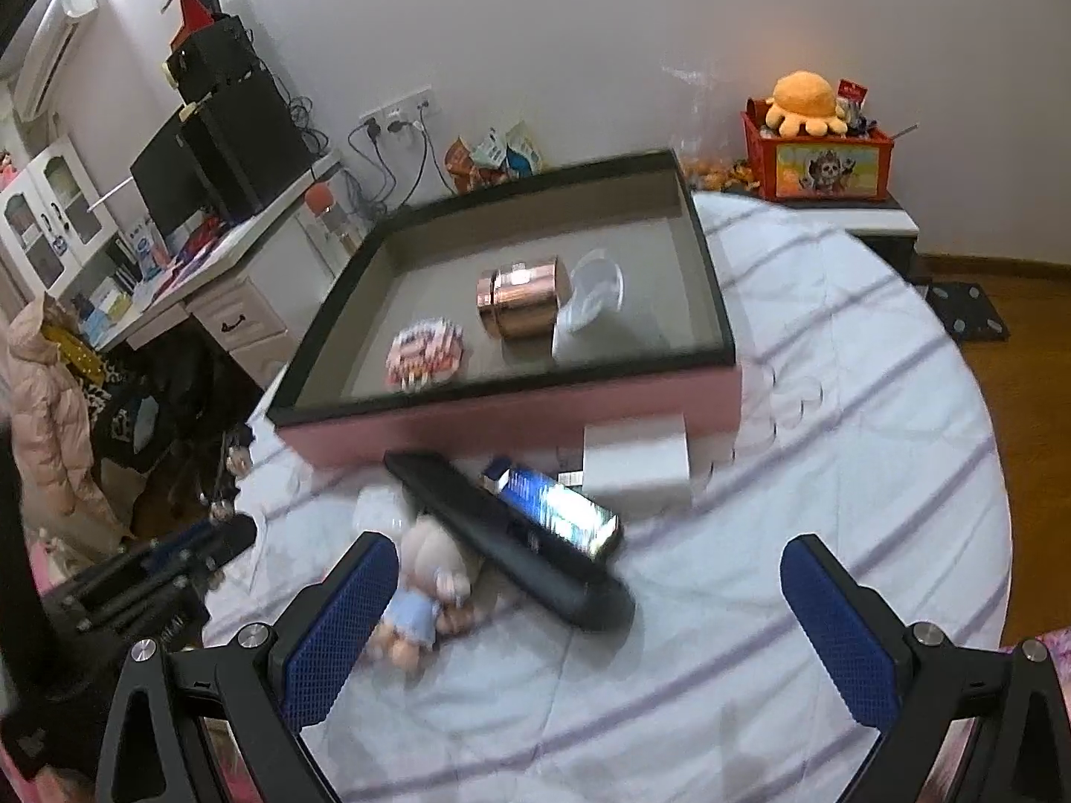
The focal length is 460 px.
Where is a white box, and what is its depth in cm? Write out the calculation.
Position in the image: (637, 461)
Endpoints: (582, 472), (689, 459)
Apparent size = √((689 - 582)² + (472 - 459)²) = 108 px
Actual size ≈ 4.9 cm
Depth = focal length × actual size / apparent size = 460 × 4.9 / 108 = 20.9 cm
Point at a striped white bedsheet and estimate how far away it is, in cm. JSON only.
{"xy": [819, 434], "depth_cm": 20.9}
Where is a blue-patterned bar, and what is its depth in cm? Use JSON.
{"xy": [566, 505], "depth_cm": 21.1}
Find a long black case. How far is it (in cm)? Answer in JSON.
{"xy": [514, 539], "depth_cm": 18.3}
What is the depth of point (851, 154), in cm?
76.1
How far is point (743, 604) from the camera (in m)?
0.171
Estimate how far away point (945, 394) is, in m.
0.199
